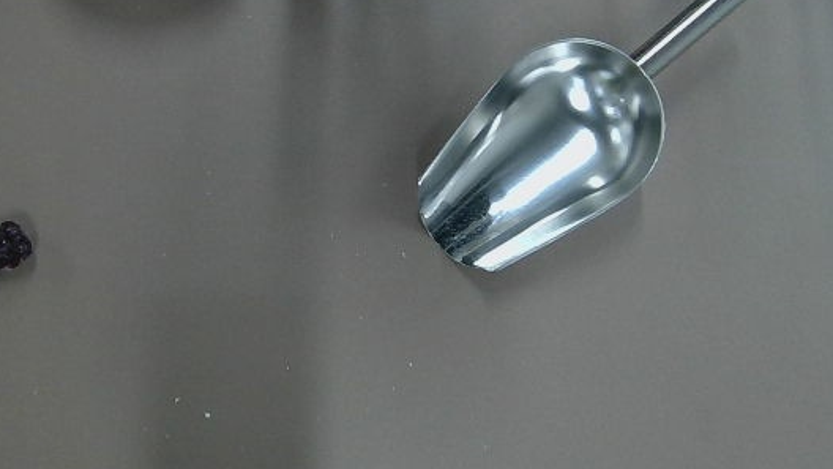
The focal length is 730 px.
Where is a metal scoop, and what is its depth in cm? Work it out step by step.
Position in the image: (551, 157)
Edge pixels: (548, 46), (658, 157)
Apparent size = √((658 − 548)² + (157 − 46)²) = 156 px
True size ≈ 8.7 cm
Distance = focal length × true size ÷ apparent size = 730 × 8.7 ÷ 156 = 40.7 cm
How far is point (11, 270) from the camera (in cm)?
42.5
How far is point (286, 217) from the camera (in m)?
0.433
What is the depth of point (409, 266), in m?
0.429
